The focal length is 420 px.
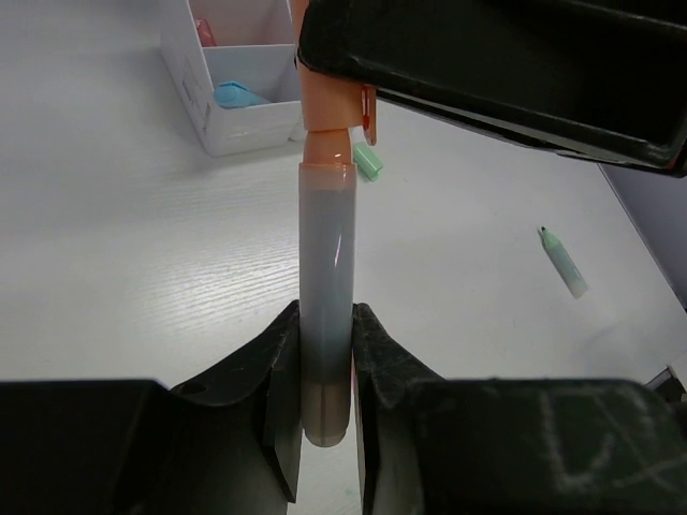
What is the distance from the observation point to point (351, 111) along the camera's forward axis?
9.4 centimetres

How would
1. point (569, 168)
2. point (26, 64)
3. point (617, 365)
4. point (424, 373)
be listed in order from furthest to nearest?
point (569, 168) > point (617, 365) > point (26, 64) > point (424, 373)

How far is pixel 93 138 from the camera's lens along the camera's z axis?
1.206 feet

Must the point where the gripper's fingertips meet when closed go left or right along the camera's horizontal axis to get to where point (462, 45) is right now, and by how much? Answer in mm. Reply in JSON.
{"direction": "right", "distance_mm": 29}

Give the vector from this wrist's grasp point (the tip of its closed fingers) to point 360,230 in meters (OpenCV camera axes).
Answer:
(0.020, -0.052, 0.303)

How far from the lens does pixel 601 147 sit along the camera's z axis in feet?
0.277

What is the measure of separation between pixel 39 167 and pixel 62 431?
394 mm

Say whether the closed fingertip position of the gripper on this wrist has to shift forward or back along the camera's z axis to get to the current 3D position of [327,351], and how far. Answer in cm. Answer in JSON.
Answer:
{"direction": "back", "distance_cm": 4.0}

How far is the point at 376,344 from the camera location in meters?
0.100

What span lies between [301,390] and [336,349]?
0.027 metres

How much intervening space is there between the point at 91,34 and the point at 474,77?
463 mm

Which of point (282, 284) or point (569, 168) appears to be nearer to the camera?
point (282, 284)

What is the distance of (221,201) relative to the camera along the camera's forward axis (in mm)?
397

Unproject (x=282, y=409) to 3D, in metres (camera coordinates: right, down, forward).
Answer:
(-0.009, 0.022, 0.062)

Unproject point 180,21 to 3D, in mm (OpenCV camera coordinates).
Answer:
(-143, -208, 357)

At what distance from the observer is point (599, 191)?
69.5 centimetres

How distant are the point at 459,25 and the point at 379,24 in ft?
0.053

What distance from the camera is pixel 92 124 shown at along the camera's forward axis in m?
0.372

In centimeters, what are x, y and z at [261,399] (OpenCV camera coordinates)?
(-1.3, 2.1, 6.4)

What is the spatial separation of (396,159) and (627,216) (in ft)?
1.526

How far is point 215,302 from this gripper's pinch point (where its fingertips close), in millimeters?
235

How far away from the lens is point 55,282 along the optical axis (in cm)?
31.3

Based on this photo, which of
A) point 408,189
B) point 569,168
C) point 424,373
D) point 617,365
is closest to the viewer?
point 424,373

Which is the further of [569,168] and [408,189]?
[569,168]

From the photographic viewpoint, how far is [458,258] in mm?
498

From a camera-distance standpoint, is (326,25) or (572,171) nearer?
(326,25)
